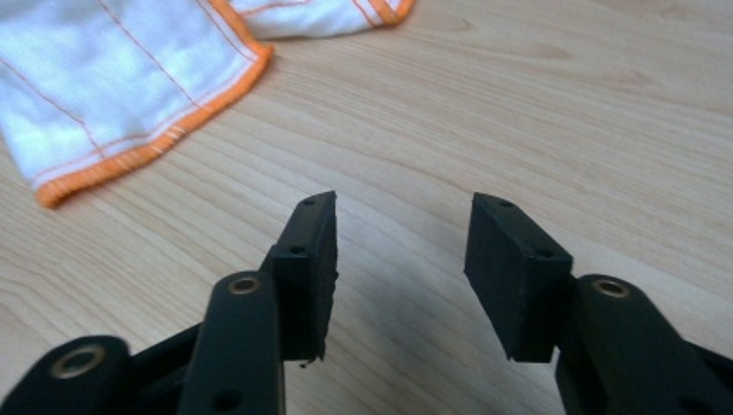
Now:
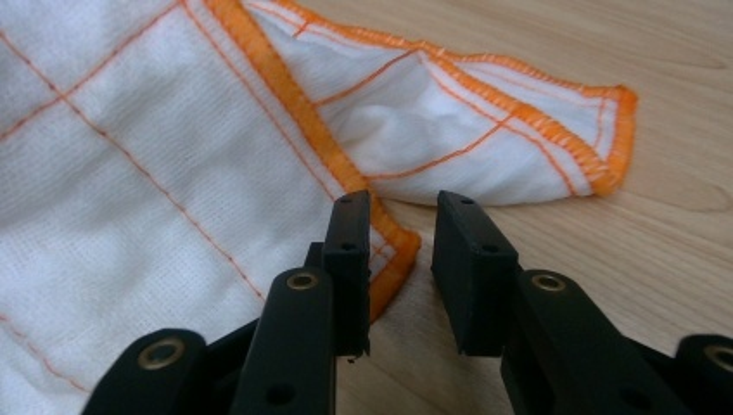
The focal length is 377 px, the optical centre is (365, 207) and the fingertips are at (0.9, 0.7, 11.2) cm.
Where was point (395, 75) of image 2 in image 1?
out of view
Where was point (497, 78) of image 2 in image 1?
out of view
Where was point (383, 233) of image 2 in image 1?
[252, 48]
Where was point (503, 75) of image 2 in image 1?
out of view
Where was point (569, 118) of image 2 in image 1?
out of view
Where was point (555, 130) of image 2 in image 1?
out of view
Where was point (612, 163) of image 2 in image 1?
[400, 11]
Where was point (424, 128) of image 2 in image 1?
out of view
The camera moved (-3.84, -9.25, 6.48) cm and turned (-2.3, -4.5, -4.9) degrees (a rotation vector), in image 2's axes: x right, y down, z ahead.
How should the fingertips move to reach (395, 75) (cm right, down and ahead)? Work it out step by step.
In image 1: out of view, so can't triangulate
Depth by eye ≈ 12.9 cm
Right of the camera = (x − centre x) × depth ÷ focal length = (395 − 365) × 12.9 ÷ 377 = 1.0 cm
Down from the camera = (y − centre y) × depth ÷ focal length = (75 − 207) × 12.9 ÷ 377 = -4.5 cm
Offset = (right, down, depth) − fingertips = (1.0, -4.5, 12.9) − (0.9, 0.7, 11.2) = (0.1, -5.2, 1.7) cm
Between the fingers? no
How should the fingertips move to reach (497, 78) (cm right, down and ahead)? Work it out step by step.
In image 1: out of view, so can't triangulate
Depth by eye ≈ 14.1 cm
Right of the camera = (x − centre x) × depth ÷ focal length = (497 − 365) × 14.1 ÷ 377 = 4.9 cm
Down from the camera = (y − centre y) × depth ÷ focal length = (78 − 207) × 14.1 ÷ 377 = -4.8 cm
Offset = (right, down, depth) − fingertips = (4.9, -4.8, 14.1) − (0.9, 0.7, 11.2) = (4.0, -5.5, 2.9) cm
Between the fingers? no
